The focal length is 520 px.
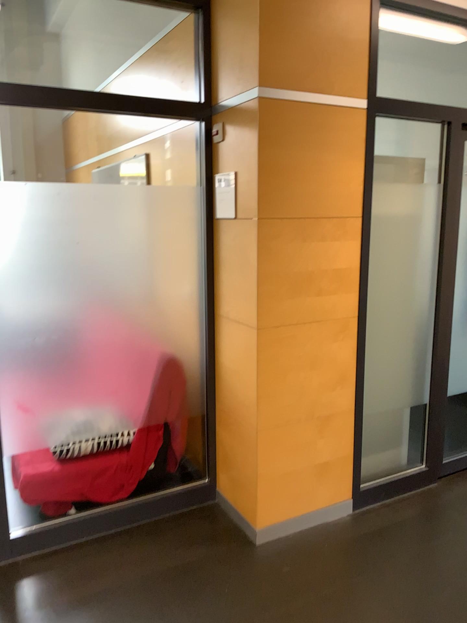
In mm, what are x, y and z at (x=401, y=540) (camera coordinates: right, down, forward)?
(835, 1164, 2555)

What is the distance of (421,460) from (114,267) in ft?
6.94

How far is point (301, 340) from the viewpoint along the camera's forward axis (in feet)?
8.17

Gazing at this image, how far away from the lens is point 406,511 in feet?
9.19

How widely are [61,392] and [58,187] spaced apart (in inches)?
37.5

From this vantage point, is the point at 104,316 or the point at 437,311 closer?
the point at 104,316

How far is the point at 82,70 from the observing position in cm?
399

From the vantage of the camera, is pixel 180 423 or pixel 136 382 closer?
pixel 136 382

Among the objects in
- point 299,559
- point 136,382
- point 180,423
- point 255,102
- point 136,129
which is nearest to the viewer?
point 255,102

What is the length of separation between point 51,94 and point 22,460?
1702 millimetres

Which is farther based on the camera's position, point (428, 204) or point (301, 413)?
point (428, 204)

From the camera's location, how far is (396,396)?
9.92ft

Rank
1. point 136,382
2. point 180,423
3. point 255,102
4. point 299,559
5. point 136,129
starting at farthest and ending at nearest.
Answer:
point 136,129, point 180,423, point 136,382, point 299,559, point 255,102

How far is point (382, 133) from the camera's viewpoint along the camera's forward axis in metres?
2.86

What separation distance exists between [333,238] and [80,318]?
1271mm

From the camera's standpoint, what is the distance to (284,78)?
222 cm

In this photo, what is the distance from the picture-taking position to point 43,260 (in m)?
2.35

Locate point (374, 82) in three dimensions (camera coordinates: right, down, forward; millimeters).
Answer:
(695, -1084, 2527)

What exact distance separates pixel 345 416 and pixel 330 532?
58 centimetres

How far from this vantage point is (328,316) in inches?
101

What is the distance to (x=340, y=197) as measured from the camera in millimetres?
2479

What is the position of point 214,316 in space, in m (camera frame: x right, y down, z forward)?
(-0.10, 0.06, 2.77)

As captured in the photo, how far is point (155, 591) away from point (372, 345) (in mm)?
1650
